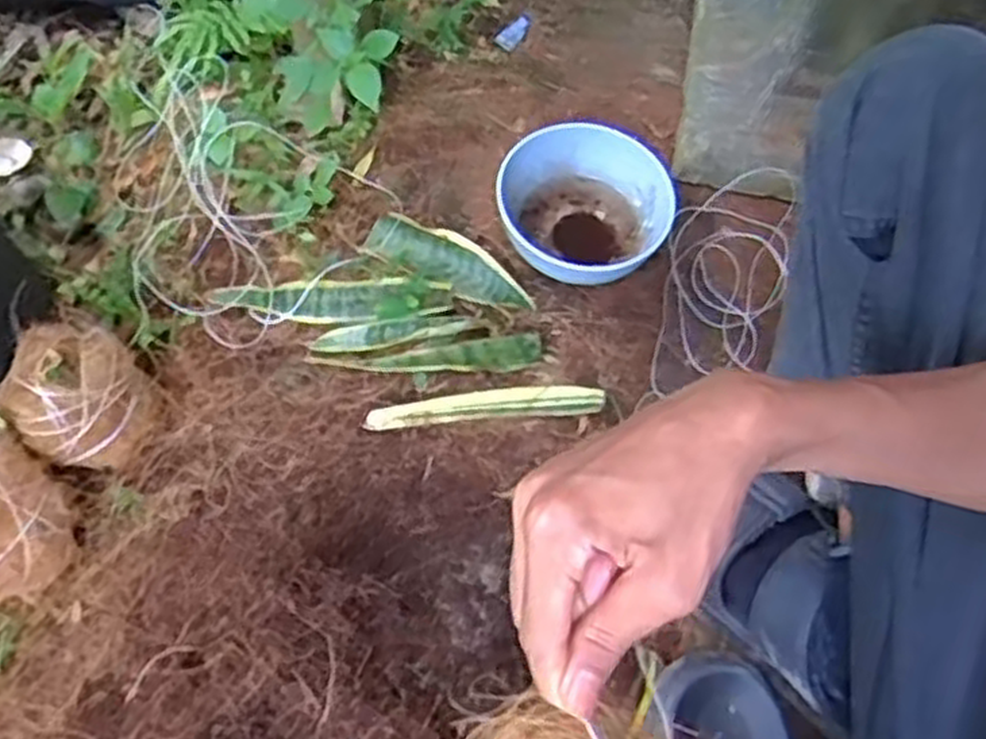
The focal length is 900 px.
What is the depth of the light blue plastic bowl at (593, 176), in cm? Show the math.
Endpoints: (495, 203), (678, 203)
Real span: about 15.9 cm
Span in the image = 678 - 495 = 183 px
Depth = focal length * real span / span in the image = 900 * 15.9 / 183 = 78.2 cm
